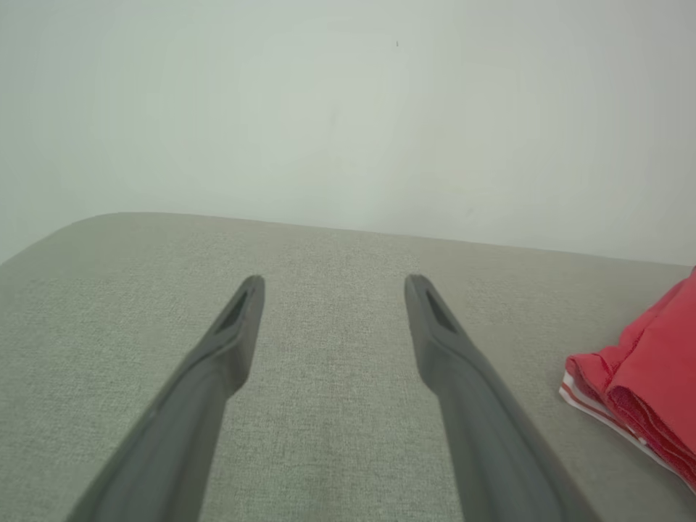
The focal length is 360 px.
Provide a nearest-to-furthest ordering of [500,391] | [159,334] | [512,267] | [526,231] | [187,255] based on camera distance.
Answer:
[500,391]
[159,334]
[187,255]
[512,267]
[526,231]

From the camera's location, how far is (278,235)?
435 millimetres

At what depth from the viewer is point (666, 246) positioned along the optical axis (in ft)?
2.351

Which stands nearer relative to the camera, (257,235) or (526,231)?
(257,235)

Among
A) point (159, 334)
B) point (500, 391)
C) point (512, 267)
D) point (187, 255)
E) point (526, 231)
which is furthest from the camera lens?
point (526, 231)

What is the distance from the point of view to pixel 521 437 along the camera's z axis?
0.062m

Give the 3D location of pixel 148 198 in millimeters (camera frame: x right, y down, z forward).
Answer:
(-358, -113, 617)

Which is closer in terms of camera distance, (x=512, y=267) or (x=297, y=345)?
(x=297, y=345)

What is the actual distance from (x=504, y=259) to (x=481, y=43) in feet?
1.116

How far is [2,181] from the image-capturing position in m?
0.578

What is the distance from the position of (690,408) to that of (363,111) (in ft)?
1.741

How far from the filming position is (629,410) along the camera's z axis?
22.9 cm

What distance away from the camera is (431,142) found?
0.611 m

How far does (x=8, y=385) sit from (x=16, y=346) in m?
0.039

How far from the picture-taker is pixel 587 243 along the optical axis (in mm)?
707

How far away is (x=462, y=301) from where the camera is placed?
1.119 feet

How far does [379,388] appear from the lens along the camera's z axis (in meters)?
0.239

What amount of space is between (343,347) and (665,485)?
0.219 metres

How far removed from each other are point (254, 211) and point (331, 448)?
0.511 m

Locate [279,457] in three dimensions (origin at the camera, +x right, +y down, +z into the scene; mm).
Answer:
(-39, 112, 193)

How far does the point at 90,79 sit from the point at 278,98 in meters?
0.296

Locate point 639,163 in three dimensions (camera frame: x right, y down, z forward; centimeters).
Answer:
(51.4, -17.2, 64.0)

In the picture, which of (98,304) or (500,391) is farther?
(98,304)
